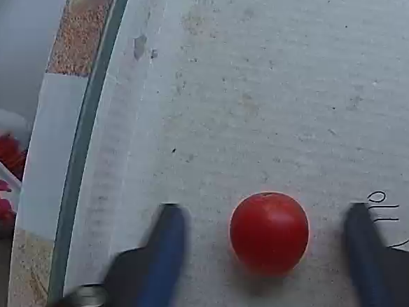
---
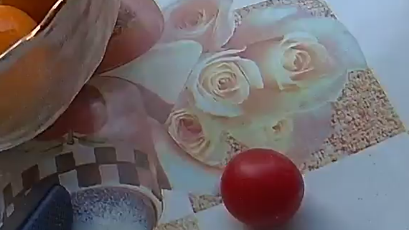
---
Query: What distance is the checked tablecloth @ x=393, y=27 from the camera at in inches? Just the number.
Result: 5.9
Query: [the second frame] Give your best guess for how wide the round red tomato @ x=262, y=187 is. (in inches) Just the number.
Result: 0.8
